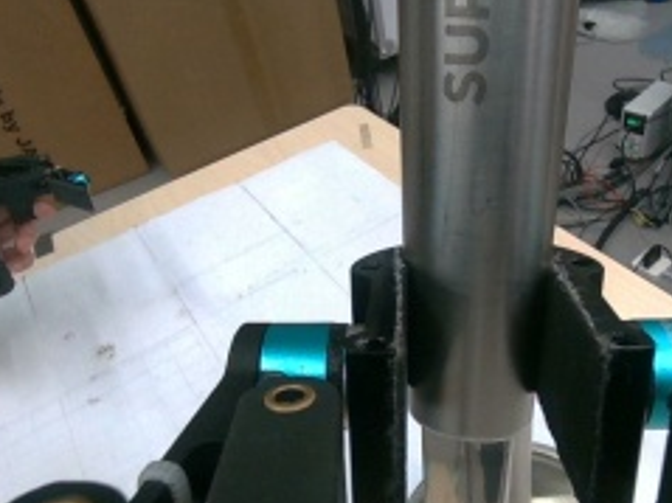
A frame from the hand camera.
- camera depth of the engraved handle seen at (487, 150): 8.4 centimetres.
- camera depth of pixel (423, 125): 8.8 centimetres.
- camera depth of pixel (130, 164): 216.7 centimetres.
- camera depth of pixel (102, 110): 204.0 centimetres.
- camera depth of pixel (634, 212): 154.1 centimetres.
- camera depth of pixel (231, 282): 61.1 centimetres.
